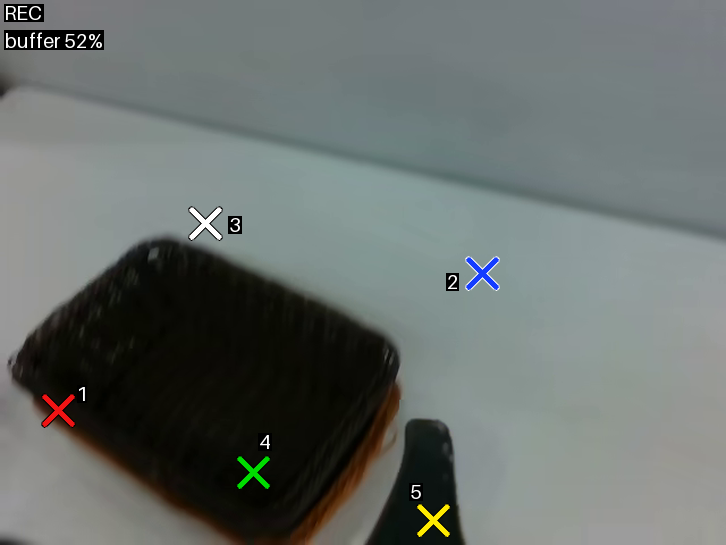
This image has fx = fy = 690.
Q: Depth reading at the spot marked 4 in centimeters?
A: 63 cm or so.
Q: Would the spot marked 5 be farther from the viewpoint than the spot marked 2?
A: Nope.
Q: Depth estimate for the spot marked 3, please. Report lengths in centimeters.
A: About 86 cm.
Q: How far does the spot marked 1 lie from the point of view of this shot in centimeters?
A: Looks like 58 cm.
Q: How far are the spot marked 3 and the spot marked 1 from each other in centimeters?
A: approx 34 cm
